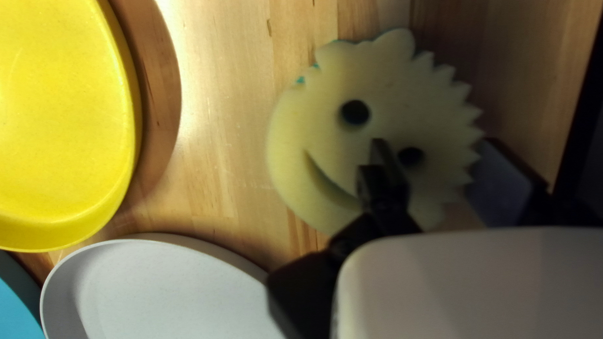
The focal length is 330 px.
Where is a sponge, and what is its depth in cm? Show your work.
Position in the image: (373, 92)
Endpoints: (309, 224), (433, 66)
Size in the image = sqrt((433 - 309)^2 + (224 - 66)^2) = 201 px
Real size ≈ 9.5 cm
Distance from the camera = focal length * real size / size in the image = 330 * 9.5 / 201 = 15.6 cm
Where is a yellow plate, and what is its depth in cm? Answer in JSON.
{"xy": [70, 98], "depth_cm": 21.2}
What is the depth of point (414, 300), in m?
0.065
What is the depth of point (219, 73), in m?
0.192
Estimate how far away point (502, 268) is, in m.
0.069
